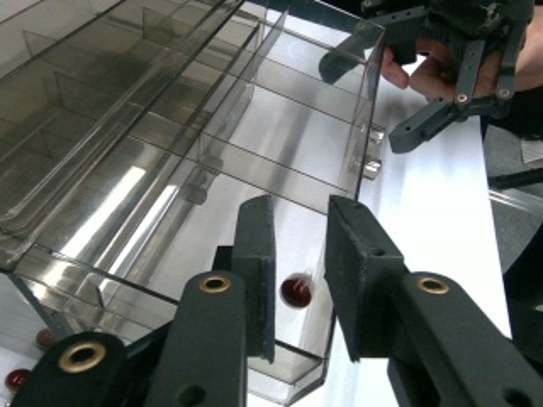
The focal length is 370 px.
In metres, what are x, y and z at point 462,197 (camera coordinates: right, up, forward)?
(0.147, 0.005, 0.284)

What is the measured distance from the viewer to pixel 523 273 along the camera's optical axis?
0.439 m

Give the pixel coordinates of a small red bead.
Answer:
(297,290)

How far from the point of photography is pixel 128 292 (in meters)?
0.092

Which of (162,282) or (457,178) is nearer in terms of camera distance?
(162,282)

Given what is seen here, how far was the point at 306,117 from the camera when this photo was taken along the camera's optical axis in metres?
0.308

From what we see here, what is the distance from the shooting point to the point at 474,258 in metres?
0.249

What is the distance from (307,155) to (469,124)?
7.02 inches

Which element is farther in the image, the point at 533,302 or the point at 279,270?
the point at 533,302

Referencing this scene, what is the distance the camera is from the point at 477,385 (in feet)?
0.148

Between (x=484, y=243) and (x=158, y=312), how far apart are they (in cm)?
24.8

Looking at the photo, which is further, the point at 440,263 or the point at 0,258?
the point at 440,263

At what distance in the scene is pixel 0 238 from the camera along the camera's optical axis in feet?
0.287

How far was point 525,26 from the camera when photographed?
0.223m

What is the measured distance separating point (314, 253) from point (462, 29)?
0.563 feet

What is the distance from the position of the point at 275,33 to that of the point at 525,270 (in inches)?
15.83

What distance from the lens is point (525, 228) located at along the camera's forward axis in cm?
118.8

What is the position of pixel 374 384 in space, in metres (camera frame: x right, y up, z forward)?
(0.052, -0.091, 0.186)
